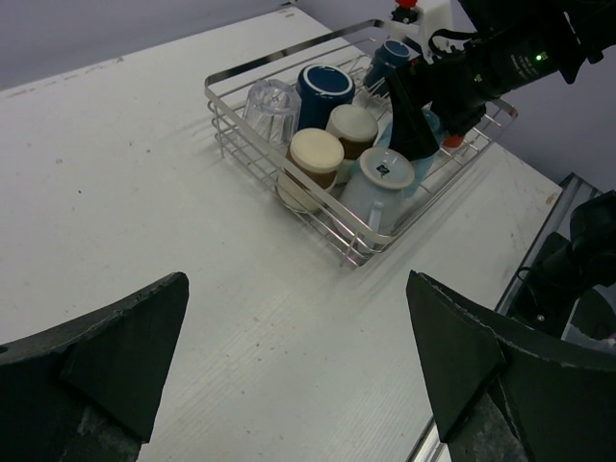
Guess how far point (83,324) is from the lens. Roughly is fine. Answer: around 10 centimeters
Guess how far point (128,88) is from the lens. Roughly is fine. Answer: around 58 centimeters
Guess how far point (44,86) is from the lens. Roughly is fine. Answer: around 54 centimeters
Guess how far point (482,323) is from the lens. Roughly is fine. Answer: around 10 centimeters
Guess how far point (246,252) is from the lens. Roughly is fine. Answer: around 47 centimeters
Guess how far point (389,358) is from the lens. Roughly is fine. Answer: around 43 centimeters
